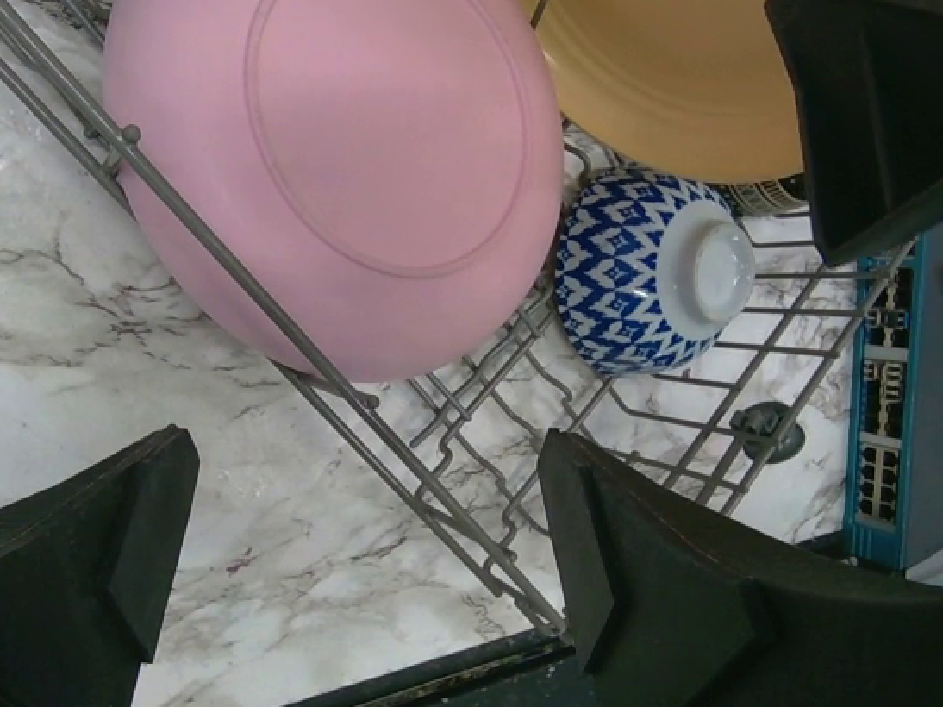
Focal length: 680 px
Straight-line range from the fingertips to the pink plate at (343, 99): 13.9cm.
Measured left/right from the fingertips, the pale yellow plate at (657, 42) sits 11.7cm to the right.
Looking down the gripper's axis, the fingertips are behind the pale yellow plate at (657, 42) by 20.3cm.
The blue-white patterned bowl at (654, 259) lies roughly 22.5cm from the fingertips.
